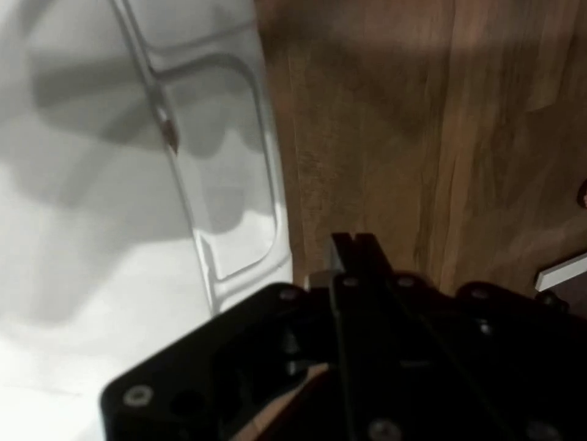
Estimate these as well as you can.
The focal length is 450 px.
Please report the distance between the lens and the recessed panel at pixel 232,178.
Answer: 6.6 inches
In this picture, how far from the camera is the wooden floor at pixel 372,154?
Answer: 37.6 inches
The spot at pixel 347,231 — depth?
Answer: 40.2 inches
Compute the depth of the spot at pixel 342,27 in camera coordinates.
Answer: 31.3 inches
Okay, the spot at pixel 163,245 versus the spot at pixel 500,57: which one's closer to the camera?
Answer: the spot at pixel 163,245
